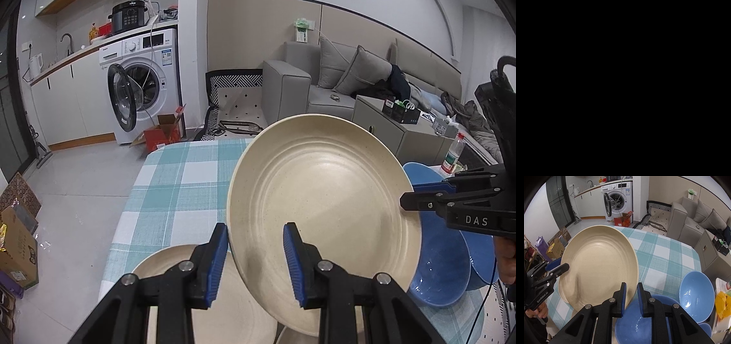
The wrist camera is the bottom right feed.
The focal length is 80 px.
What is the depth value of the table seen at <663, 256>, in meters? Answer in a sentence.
Measured from the camera, the table seen at <663, 256> is 0.345 m away.
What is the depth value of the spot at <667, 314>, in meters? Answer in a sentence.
Measured from the camera, the spot at <667, 314> is 0.063 m away.
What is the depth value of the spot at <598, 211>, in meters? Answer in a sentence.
Measured from the camera, the spot at <598, 211> is 1.449 m away.
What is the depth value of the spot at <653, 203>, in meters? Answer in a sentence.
Measured from the camera, the spot at <653, 203> is 1.253 m away.
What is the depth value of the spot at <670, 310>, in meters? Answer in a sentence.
Measured from the camera, the spot at <670, 310> is 0.064 m away.
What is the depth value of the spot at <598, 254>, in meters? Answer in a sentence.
Measured from the camera, the spot at <598, 254> is 0.163 m away.
